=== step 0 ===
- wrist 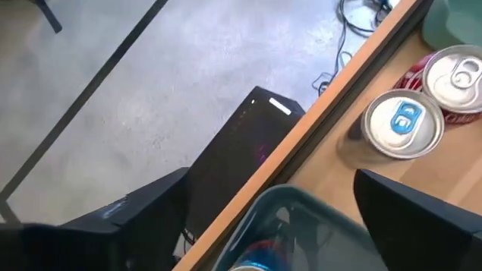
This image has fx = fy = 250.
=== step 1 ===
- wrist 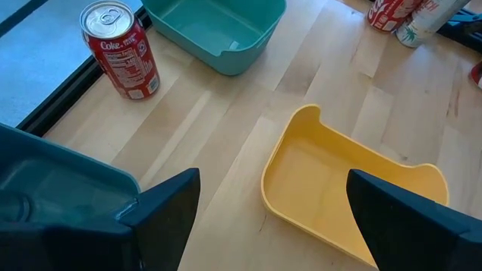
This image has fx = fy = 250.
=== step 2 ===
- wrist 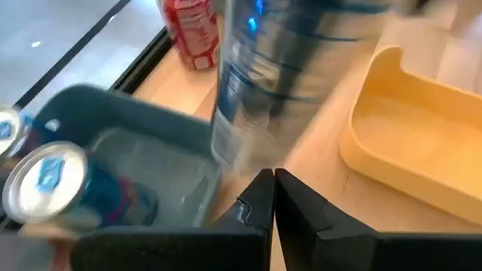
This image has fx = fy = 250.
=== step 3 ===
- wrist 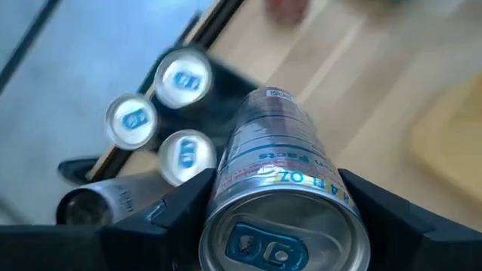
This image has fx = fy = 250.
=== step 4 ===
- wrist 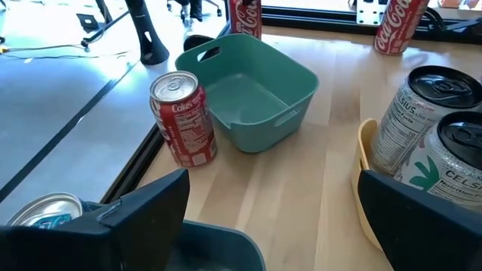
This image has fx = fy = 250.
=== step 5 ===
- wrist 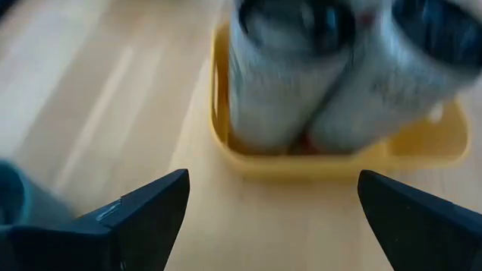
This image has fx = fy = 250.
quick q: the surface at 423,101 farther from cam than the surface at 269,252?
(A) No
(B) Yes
A
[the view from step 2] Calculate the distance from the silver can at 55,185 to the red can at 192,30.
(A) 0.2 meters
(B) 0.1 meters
A
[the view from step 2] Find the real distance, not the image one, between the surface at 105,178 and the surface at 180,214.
0.1 meters.
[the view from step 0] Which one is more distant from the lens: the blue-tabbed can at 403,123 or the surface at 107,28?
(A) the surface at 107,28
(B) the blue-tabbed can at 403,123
A
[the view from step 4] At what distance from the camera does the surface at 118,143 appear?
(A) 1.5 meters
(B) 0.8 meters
A
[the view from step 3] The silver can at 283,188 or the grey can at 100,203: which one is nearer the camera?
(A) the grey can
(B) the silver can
B
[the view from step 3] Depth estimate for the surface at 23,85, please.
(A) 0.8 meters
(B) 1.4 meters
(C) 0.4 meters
B
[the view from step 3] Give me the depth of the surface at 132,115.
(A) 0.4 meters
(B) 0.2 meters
B
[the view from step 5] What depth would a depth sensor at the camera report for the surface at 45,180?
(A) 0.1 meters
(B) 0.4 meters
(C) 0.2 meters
C
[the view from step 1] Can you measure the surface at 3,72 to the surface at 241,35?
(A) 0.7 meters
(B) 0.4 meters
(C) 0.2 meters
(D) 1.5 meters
D
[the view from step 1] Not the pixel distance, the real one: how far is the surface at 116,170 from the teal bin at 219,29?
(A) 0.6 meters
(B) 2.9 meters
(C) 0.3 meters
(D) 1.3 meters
C
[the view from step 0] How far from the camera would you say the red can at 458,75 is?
0.2 meters.
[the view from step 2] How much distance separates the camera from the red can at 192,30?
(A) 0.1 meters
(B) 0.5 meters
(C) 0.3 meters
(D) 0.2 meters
C
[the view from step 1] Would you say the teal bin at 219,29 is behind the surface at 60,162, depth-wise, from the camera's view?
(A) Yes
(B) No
A
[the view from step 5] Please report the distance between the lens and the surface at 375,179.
0.1 meters.
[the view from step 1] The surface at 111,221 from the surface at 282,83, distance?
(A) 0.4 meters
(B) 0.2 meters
A
